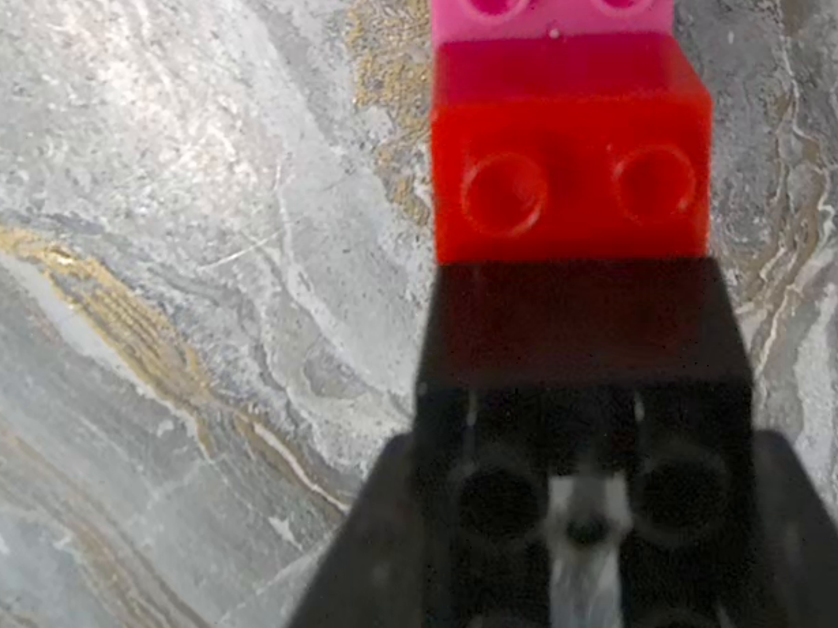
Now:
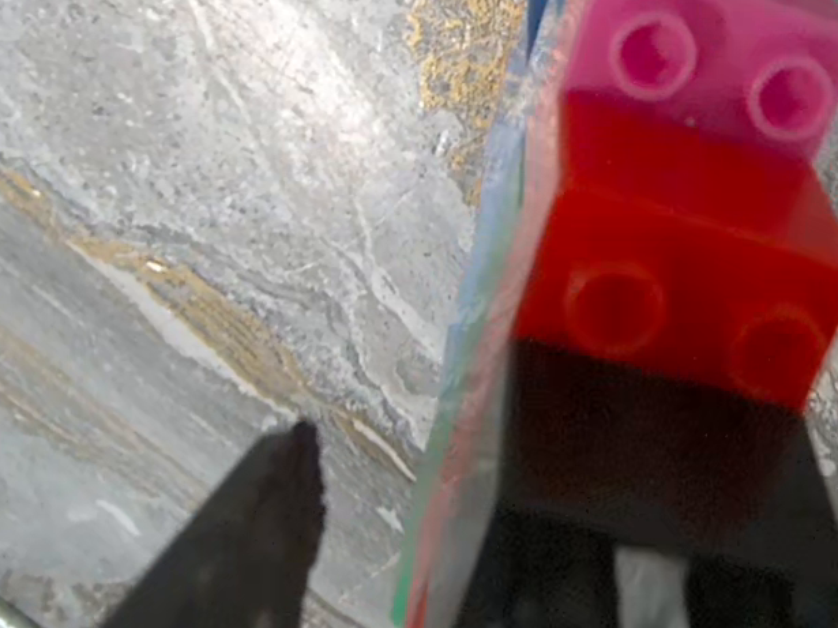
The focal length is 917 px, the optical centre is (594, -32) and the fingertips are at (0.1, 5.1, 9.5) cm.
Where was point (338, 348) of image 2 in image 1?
[246, 347]
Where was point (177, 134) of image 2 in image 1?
[101, 119]
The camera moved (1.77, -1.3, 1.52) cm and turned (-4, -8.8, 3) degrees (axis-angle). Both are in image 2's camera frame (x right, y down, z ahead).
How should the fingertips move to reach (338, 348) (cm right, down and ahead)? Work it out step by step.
Same point in image 1: (246, 347)
Lens distortion: small
Without the rotation = (246, 347) rotated by (4, 8.8, -3) degrees = (423, 273)
Shift in x = 423 - 338 = 85 px
Pixels from centre = 423 - 594 = -171 px
Depth = (focal length × move right - pixels from centre × move ahead) / shift = (917 × 1.77 - (-171) × 1.52) / 85 = (1623.09 - (-259.92)) / 85 = 1883.01 / 85 = 22.2 cm
Right of the camera ≈ -6.2 cm
Down from the camera ≈ 8.6 cm
From the fingertips = (right, down, depth) - fingertips = (-6.2, 8.6, 22.2) - (0.1, 5.1, 9.5) = (-6.3, 3.5, 12.7) cm
Between the fingers? no
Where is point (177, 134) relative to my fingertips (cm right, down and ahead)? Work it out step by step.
Same point in image 1: (101, 119)
Lens distortion: small
Without the rotation = (101, 119) rotated by (4, 8.8, -3) degrees = (280, 66)
Shift in x = 280 - 177 = 103 px
Pixels from centre = 280 - 594 = -314 px
Depth = (focal length × move right - pixels from centre × move ahead) / shift = (917 × 1.77 - (-314) × 1.52) / 103 = (1623.09 - (-477.28)) / 103 = 2100.37 / 103 = 20.4 cm
Right of the camera ≈ -9.3 cm
Down from the camera ≈ 3.4 cm
From the fingertips = (right, down, depth) - fingertips = (-9.3, 3.4, 20.4) - (0.1, 5.1, 9.5) = (-9.4, -1.7, 10.9) cm
Between the fingers? no
